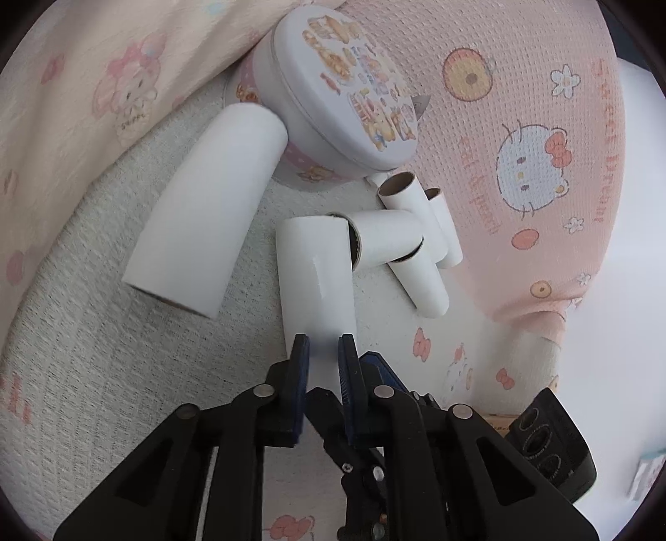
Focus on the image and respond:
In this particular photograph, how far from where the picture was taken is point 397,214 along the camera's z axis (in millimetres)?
195

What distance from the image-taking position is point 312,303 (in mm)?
122

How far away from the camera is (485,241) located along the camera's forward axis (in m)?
0.407

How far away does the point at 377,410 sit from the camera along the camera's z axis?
73 mm

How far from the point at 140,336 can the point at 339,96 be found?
0.148m

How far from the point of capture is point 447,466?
5.2 centimetres

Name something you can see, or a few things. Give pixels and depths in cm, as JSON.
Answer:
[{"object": "tin", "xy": [333, 96], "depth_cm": 10.0}]

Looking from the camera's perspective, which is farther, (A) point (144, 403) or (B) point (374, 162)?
(B) point (374, 162)

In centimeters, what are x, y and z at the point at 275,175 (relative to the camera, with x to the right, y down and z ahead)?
(-3.4, -6.6, 15.3)

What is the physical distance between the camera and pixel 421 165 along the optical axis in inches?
11.00

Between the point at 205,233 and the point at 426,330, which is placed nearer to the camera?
the point at 205,233

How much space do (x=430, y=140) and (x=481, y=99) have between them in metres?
0.086

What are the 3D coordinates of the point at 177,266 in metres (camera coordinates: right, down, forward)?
(-0.051, -0.004, 0.076)

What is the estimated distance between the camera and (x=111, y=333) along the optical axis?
0.266 ft

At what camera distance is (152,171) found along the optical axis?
9.7 centimetres

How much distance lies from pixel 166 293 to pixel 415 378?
0.966 ft

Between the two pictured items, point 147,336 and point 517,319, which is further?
point 517,319

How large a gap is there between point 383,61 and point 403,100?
0.119ft
